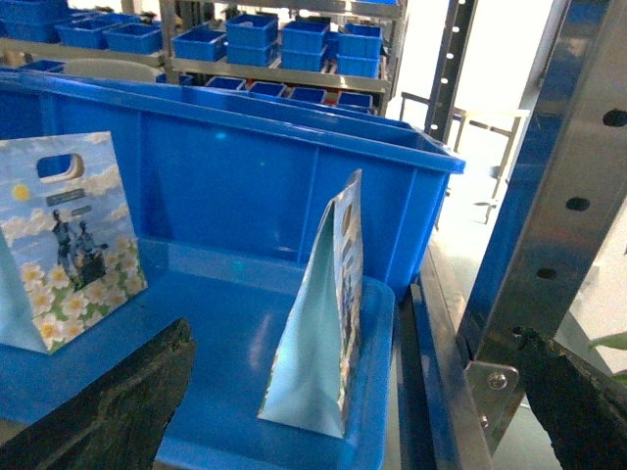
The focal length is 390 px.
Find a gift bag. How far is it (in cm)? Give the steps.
Location: (71, 268)
Edge pixels: (72, 135), (72, 338)
Size in the image = 338 - 135 = 203 px
Physical size ~ 16.6 cm
Distance = focal length * physical size / size in the image = 390 * 16.6 / 203 = 31.9 cm
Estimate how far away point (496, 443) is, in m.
0.329
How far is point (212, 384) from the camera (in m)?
0.291
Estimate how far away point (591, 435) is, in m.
0.075
